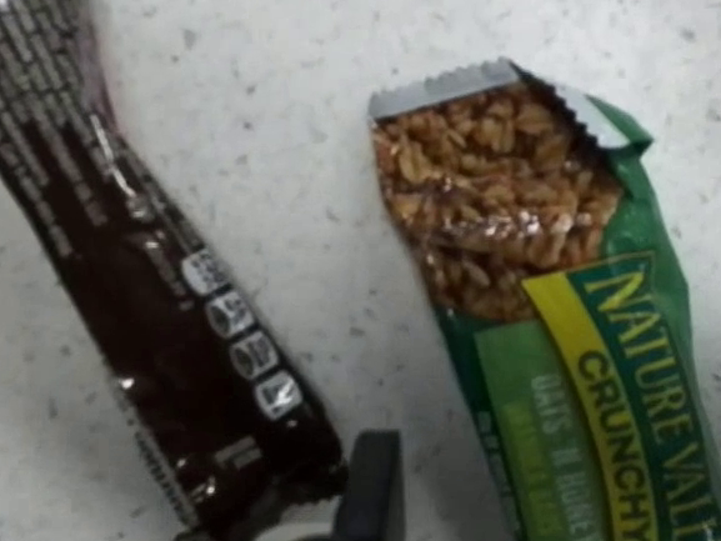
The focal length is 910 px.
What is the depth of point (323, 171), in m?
0.180
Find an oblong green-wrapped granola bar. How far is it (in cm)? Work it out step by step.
Location: (515, 189)
Edge pixels: (466, 395), (689, 340)
Size in the image = sqrt((689 - 466)^2 + (395 - 340)^2) = 230 px
True size: about 4.1 cm
Distance from the camera = focal length * true size / size in the image = 910 * 4.1 / 230 = 16.2 cm
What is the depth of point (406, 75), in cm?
17.7
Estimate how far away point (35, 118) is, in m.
0.152
